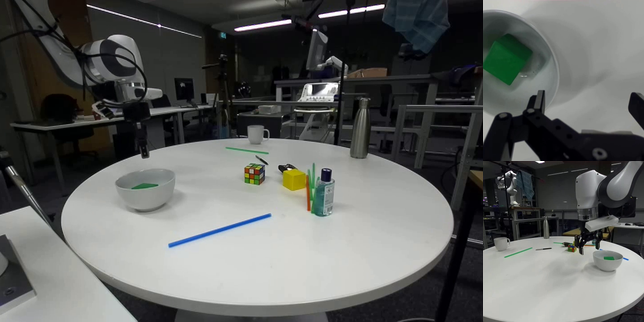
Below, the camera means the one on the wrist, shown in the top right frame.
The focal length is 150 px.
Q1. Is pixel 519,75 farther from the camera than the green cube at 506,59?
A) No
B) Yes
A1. B

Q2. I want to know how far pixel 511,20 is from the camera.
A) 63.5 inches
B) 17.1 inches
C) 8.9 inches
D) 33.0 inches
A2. C

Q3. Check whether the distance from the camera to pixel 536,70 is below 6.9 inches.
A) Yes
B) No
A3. B

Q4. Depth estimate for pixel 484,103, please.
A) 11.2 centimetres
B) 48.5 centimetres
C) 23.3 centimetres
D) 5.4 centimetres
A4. C

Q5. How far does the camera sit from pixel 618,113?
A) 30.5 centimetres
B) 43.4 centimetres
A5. A

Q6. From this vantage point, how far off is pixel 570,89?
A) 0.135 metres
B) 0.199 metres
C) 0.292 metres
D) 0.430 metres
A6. C

